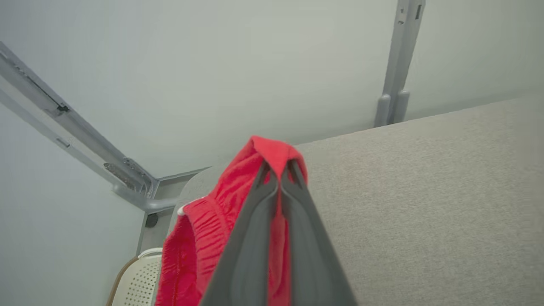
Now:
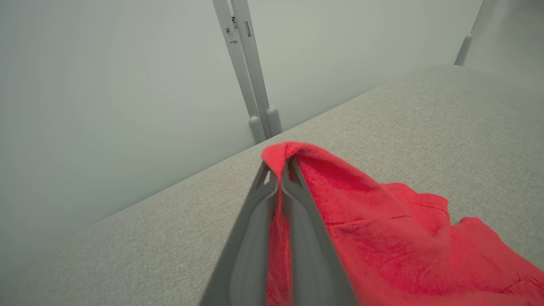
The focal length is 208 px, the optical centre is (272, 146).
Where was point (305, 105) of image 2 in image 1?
[437, 95]
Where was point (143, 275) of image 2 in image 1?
[331, 191]
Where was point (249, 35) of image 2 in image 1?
[416, 17]
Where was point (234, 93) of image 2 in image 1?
[379, 70]
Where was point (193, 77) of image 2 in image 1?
[352, 50]
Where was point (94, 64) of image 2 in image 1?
[287, 26]
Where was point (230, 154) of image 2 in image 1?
[349, 124]
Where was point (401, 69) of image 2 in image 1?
out of view
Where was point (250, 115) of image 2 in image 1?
[383, 93]
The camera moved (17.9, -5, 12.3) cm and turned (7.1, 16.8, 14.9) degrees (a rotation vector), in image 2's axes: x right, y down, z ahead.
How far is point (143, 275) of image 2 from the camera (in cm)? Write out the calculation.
In image 1: (331, 191)
Lens distortion: small
With the camera's turn undone = (331, 191) rotated by (-7.1, -16.8, -14.9) degrees = (283, 207)
Disparity in x = 283 − 143 = 140 px
Pixels from centre = 283 − 272 = 11 px
Depth = (focal length × move right − pixels from centre × move ahead) / disparity = (208 × 17.9 − 11 × 12.3) / 140 = (3723.2 − 135.3) / 140 = 3587.9 / 140 = 25.6 cm
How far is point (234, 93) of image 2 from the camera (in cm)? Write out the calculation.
In image 1: (379, 70)
Lens distortion: small
With the camera's turn undone = (379, 70) rotated by (-7.1, -16.8, -14.9) degrees = (292, 89)
Disparity in x = 292 − 234 = 58 px
Pixels from centre = 292 − 272 = 20 px
Depth = (focal length × move right − pixels from centre × move ahead) / disparity = (208 × 17.9 − 20 × 12.3) / 58 = (3723.2 − 246) / 58 = 3477.2 / 58 = 60.0 cm
